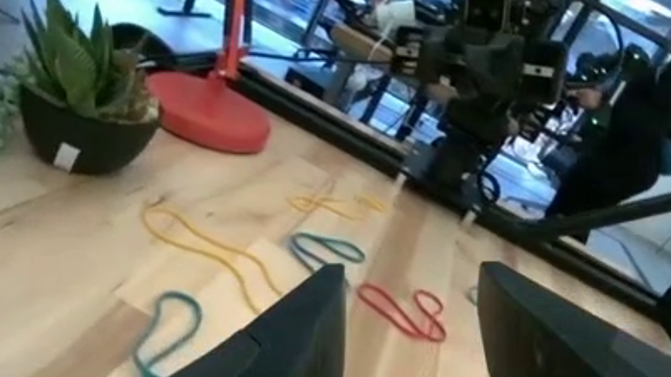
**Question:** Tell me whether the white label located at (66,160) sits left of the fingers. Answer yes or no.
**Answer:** yes

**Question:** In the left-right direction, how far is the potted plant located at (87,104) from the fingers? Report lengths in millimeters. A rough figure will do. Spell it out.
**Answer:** left: two hundred eight millimetres

